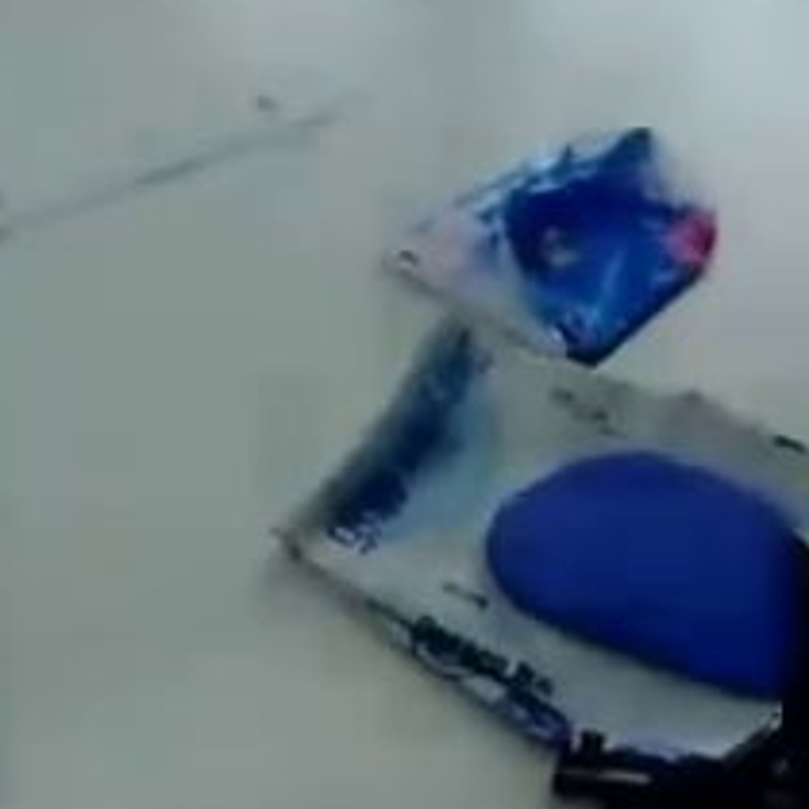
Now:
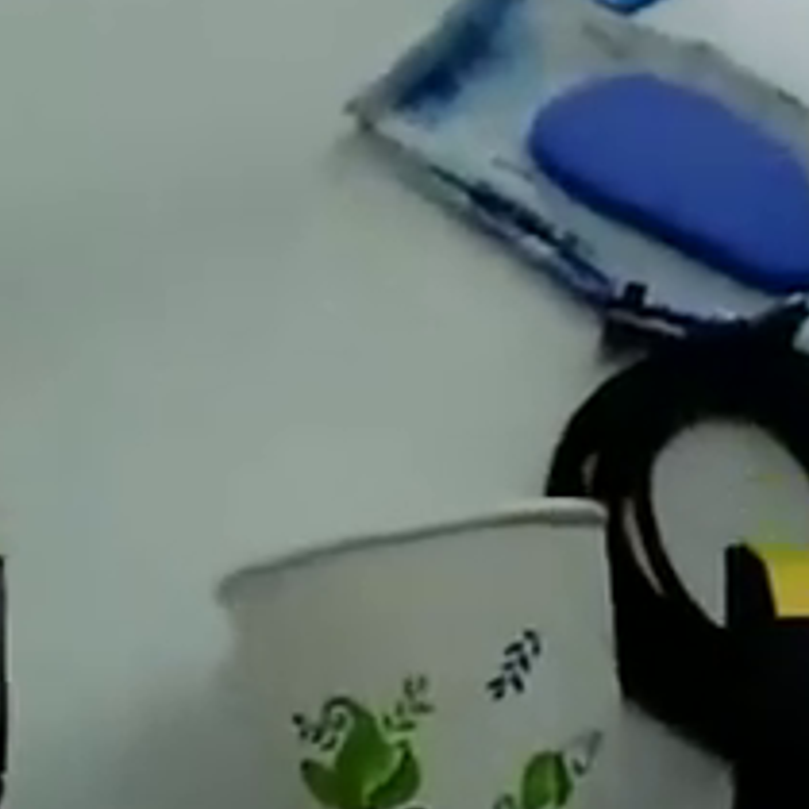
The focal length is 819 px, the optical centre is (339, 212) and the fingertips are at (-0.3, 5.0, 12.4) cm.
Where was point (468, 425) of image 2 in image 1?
out of view
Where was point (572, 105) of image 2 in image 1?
[535, 503]
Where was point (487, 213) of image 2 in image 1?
[429, 652]
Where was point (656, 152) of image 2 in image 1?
[630, 548]
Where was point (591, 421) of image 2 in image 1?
out of view
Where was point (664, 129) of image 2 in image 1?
[641, 516]
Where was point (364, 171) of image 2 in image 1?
[296, 601]
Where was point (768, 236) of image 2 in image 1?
[753, 632]
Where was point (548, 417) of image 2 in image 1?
out of view
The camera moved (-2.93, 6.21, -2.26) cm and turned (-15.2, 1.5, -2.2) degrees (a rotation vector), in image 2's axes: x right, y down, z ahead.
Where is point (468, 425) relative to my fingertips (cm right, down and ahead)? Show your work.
Same point in image 1: out of view, so can't triangulate
Depth ~ 20.3 cm
Right of the camera ~ 3.3 cm
Down from the camera ~ 5.5 cm
Offset = (right, down, depth) - fingertips = (3.3, 5.5, 20.3) - (-0.3, 5.0, 12.4) = (3.6, 0.5, 7.9) cm
Between the fingers? no
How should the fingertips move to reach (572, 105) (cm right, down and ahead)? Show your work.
Same point in image 1: (535, 503)
Lens distortion: too large to triangulate
Depth ~ 26.8 cm
Right of the camera ~ 7.9 cm
Down from the camera ~ -3.6 cm
Offset = (right, down, depth) - fingertips = (7.9, -3.6, 26.8) - (-0.3, 5.0, 12.4) = (8.2, -8.6, 14.4) cm
Between the fingers? no
